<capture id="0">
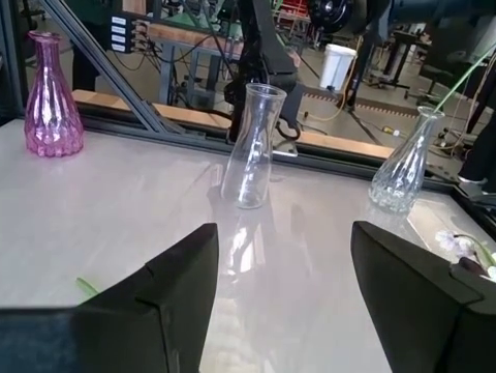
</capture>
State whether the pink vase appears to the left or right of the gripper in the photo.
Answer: Left.
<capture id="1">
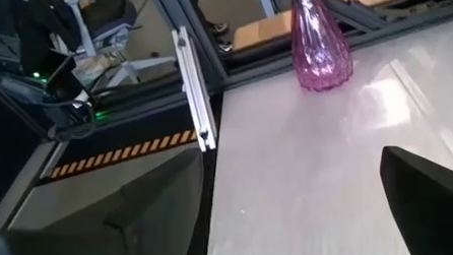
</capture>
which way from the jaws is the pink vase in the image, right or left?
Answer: Right.
